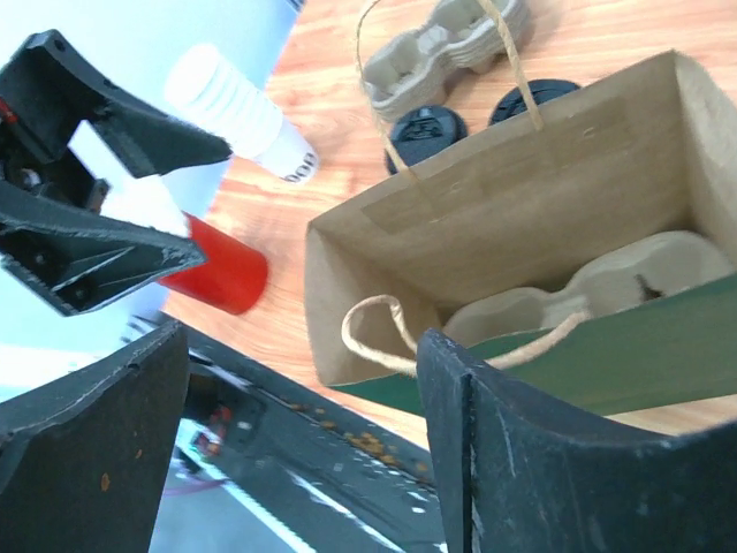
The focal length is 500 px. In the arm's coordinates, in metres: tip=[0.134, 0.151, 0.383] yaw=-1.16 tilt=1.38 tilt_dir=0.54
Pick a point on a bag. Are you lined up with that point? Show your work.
Bag: at (622, 164)
Spot straight below the gripper: (571, 453)
Offset right in the picture ≈ 0.097 m
Offset up in the picture ≈ 0.133 m
Picture right, in the arm's axes = (cos(yaw), sin(yaw)) = (cos(-1.16), sin(-1.16)) = (0.399, -0.917)
Picture up, in the arm's axes = (-sin(yaw), cos(yaw)) = (0.917, 0.399)
Move = offset right × picture right + offset up × picture up = 0.097 × (0.399, -0.917) + 0.133 × (0.917, 0.399) = (0.161, -0.036) m
New position = tip + move = (0.134, 0.151) + (0.161, -0.036) = (0.295, 0.115) m
Length of the move = √(0.161² + (-0.036)²) = 0.165 m
Lined up (within 0.02 m)? 0.165 ≥ 0.02, so no
